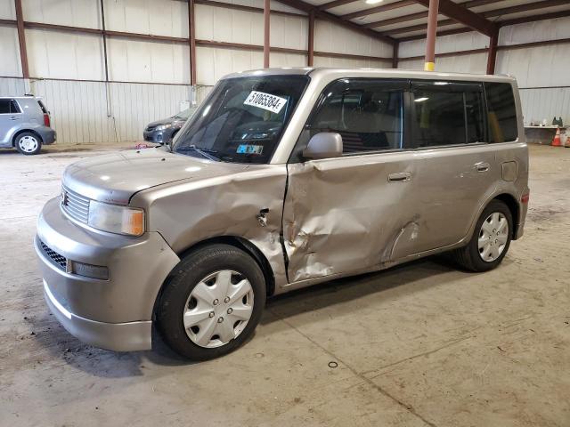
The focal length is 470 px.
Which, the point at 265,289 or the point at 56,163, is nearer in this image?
the point at 265,289

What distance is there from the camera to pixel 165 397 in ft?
8.16

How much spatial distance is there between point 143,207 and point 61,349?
1.23 meters

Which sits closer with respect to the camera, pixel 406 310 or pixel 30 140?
pixel 406 310

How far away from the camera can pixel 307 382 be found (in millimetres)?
2617

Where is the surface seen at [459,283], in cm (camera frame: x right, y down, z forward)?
(152, 61, 413)

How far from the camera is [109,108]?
57.6 feet

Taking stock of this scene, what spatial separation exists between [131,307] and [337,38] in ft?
71.7

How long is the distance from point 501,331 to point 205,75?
17917 mm

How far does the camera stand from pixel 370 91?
3338 millimetres

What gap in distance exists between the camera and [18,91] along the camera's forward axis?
52.0ft

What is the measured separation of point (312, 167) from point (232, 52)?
710 inches

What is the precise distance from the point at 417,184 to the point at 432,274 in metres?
1.16

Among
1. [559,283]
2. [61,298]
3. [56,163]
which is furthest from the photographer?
[56,163]

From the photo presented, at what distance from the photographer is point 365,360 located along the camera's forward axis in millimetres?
2861

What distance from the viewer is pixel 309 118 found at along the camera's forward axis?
3031mm

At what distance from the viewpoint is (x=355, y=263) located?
11.0ft

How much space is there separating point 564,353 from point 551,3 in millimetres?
17648

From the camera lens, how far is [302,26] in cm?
2105

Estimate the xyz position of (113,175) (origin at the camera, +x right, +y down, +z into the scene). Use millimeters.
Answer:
(-986, -218, 2730)

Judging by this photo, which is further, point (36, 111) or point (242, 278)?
point (36, 111)

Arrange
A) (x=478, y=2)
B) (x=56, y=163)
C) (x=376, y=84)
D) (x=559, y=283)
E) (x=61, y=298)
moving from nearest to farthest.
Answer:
(x=61, y=298), (x=376, y=84), (x=559, y=283), (x=56, y=163), (x=478, y=2)

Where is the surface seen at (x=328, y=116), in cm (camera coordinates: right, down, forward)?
(28, -64, 313)
